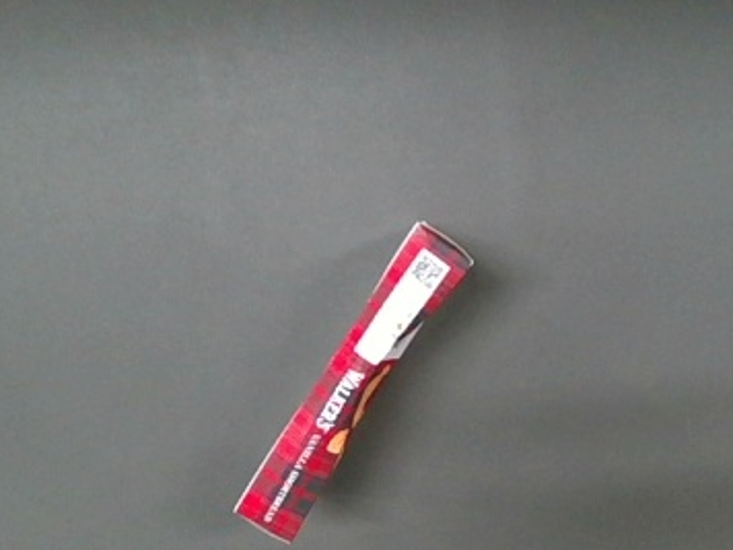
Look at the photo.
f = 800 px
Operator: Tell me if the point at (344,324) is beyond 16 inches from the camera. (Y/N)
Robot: Y.
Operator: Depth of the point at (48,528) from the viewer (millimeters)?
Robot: 592 millimeters.
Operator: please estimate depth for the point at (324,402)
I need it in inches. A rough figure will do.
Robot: 20 inches.
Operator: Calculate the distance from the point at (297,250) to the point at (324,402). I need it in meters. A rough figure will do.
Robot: 0.11 meters.
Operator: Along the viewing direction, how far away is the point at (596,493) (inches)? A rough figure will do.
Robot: 22 inches.
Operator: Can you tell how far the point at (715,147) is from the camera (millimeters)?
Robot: 530 millimeters.
